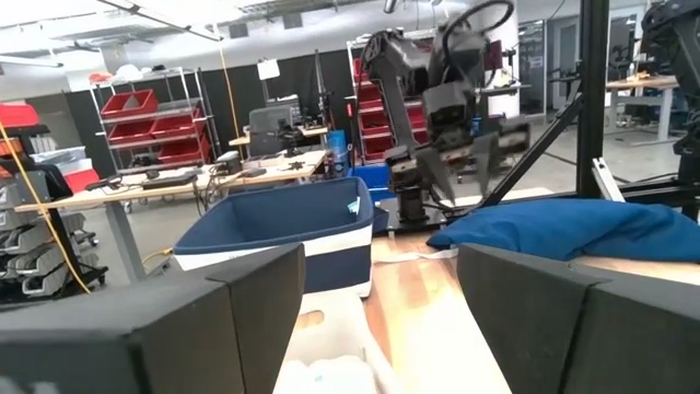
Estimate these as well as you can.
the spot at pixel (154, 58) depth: 177 inches.
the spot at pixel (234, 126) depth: 182 inches.
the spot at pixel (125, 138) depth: 166 inches.
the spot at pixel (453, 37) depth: 18 inches.
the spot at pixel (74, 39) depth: 170 inches.
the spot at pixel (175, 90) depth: 175 inches.
